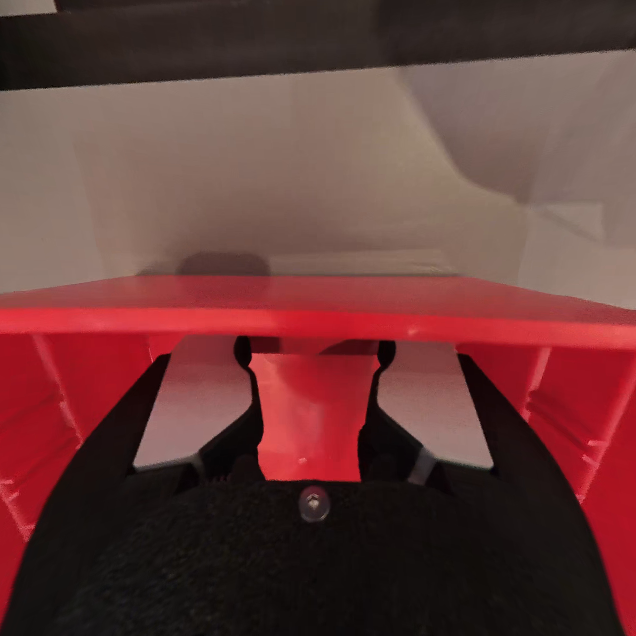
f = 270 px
**Depth reading at the spot at pixel (294, 148)? Round it.**
I'd say 0.13 m.

**Please tell me the depth of the spot at pixel (221, 228) as seen from the camera. Round it.**
It's roughly 0.14 m from the lens.

**Guess how far the spot at pixel (149, 465) is from the lens. Round it.**
Somewhere near 0.06 m.

**Is the camera more than 0.3 m away from the spot at pixel (2, 224)? Write 1 for yes and 0 for no.**
0

